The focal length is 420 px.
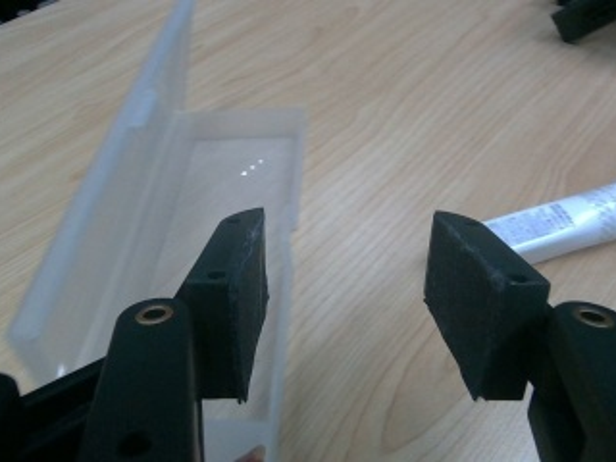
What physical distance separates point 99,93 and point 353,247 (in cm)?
22.6

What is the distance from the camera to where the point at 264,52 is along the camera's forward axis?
12.38 inches

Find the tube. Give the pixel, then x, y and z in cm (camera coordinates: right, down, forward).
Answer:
(576, 220), at (11.5, -0.5, 17.8)

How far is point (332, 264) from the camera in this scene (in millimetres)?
199

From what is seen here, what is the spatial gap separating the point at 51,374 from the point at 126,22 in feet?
1.17

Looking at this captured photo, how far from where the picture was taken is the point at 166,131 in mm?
231

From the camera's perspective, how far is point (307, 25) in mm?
332

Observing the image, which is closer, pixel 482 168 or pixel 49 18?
pixel 482 168

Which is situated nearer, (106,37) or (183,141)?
(183,141)

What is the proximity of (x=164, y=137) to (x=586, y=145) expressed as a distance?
0.770ft

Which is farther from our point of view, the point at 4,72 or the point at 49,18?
the point at 49,18

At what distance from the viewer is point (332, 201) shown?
0.729 ft

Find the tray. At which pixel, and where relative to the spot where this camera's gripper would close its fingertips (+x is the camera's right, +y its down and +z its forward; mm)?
(230, 174), offset (-55, -40, 127)

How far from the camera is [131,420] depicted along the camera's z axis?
0.05 metres

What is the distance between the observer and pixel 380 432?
0.15 metres

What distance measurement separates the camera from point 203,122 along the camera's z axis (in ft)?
0.84

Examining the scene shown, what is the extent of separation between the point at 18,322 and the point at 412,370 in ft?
0.44

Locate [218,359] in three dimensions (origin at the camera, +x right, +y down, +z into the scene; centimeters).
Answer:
(-1.7, 2.4, 7.9)

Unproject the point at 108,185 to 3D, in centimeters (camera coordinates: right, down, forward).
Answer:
(-6.0, -1.4, 12.7)
